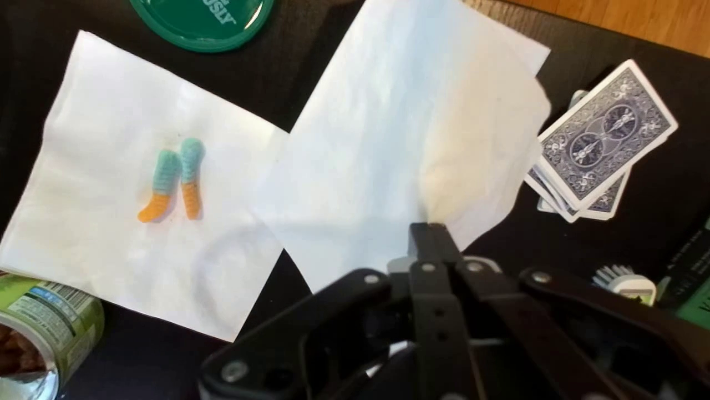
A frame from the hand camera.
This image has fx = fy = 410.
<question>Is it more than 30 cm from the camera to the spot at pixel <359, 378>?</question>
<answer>No.</answer>
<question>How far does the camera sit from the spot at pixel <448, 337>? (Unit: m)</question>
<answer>I'd say 0.088 m.</answer>
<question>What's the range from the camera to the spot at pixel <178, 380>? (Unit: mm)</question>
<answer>Its depth is about 324 mm.</answer>
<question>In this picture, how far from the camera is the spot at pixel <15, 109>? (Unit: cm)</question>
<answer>25.7 cm from the camera.</answer>
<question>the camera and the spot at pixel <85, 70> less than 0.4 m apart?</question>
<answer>Yes.</answer>
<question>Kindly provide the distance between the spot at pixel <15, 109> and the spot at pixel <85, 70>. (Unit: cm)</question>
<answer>It comes to 5.2 cm.</answer>
